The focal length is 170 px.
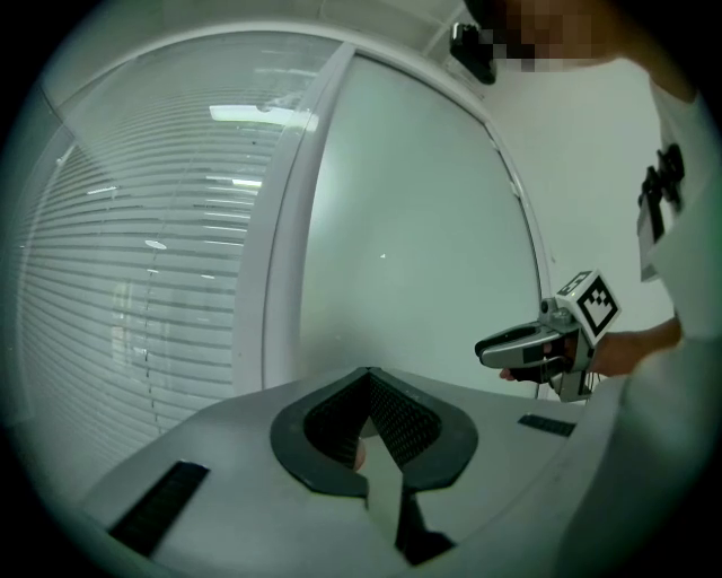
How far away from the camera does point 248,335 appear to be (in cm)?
16.2

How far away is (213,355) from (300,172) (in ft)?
0.863

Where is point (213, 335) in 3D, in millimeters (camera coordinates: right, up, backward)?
(-173, -57, -157)

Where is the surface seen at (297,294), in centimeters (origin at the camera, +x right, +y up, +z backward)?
(-8.0, -0.8, -20.3)

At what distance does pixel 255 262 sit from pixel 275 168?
0.450ft

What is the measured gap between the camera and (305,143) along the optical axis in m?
0.212

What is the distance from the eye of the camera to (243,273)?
16.9 centimetres

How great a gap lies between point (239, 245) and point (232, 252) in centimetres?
1.1

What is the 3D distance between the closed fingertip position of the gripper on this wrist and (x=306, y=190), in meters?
0.233

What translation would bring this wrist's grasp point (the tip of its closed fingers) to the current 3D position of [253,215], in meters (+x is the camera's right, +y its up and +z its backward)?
(-0.141, 0.142, -0.069)

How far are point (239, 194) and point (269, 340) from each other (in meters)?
0.189

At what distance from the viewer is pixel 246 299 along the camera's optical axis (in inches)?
6.55

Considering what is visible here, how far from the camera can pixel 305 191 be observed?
0.213 meters

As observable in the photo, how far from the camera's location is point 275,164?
0.193 m

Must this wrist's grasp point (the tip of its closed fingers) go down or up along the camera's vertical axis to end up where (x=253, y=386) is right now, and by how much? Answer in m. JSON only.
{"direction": "down", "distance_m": 0.058}

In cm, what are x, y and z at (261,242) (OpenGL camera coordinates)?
(-11.7, 5.3, -17.8)

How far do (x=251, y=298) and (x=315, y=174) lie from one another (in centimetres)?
20.3

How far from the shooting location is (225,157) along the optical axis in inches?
6.86

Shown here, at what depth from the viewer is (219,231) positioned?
16.7cm

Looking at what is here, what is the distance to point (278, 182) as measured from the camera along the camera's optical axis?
0.191 metres

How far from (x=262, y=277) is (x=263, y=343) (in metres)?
0.074
